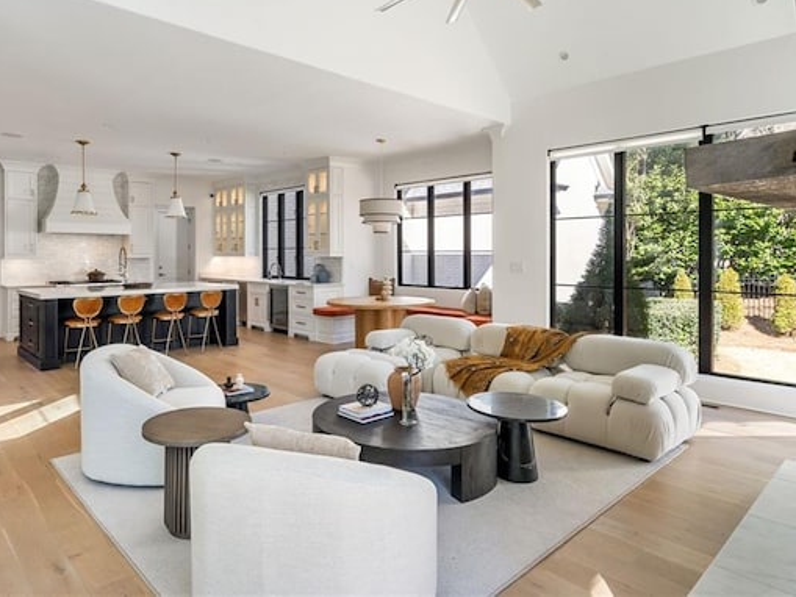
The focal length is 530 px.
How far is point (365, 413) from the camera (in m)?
3.365
